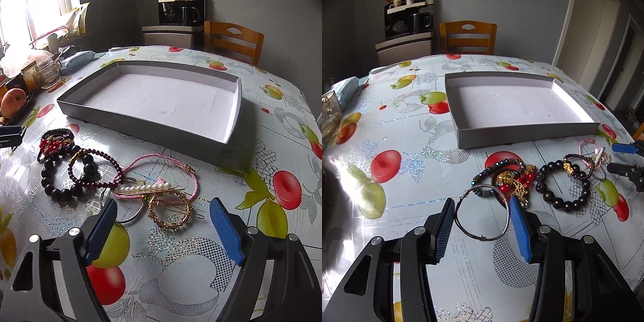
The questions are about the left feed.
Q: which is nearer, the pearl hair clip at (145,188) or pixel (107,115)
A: pearl hair clip at (145,188)
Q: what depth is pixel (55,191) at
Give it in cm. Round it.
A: 14
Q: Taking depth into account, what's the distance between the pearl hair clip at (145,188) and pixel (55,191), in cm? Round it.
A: 11
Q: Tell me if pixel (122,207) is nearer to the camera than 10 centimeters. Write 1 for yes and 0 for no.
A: 0
